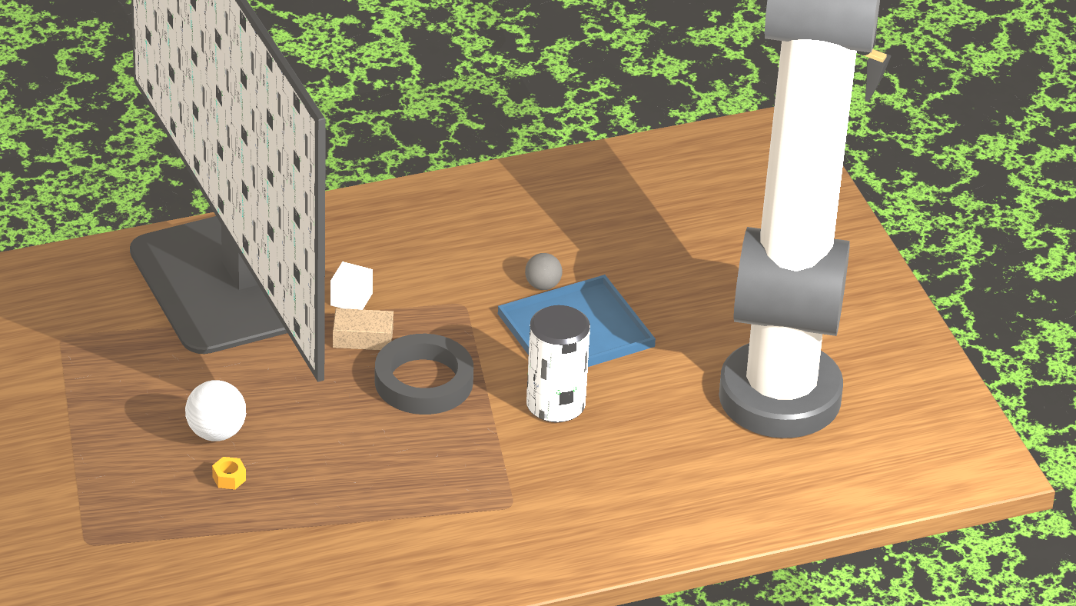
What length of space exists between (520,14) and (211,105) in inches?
76.89

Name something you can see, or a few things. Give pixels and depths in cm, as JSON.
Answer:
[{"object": "ball", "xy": [543, 271], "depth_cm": 461.7}, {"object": "box", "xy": [362, 328], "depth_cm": 453.9}]

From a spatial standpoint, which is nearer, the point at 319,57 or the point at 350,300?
the point at 350,300

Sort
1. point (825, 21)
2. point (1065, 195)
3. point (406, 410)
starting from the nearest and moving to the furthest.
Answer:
point (825, 21), point (406, 410), point (1065, 195)

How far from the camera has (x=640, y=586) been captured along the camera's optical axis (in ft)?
14.066

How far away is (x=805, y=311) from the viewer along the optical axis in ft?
14.308

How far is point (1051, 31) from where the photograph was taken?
21.061 feet

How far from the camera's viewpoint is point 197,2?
4.444 meters

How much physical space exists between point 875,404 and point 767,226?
28.6 cm

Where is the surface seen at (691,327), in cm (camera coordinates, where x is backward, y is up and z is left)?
(-460.5, -2.8, -17.6)

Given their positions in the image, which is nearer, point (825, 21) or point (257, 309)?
point (825, 21)

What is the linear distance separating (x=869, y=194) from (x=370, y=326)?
1699 mm

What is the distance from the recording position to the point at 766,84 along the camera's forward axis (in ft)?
20.615

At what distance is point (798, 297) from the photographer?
171.42 inches

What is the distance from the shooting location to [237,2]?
4306 millimetres

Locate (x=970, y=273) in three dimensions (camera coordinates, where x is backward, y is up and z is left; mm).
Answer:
(-5949, 44, -639)

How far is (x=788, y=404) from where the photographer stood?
4.456 meters

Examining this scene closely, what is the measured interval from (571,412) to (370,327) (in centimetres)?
25.7
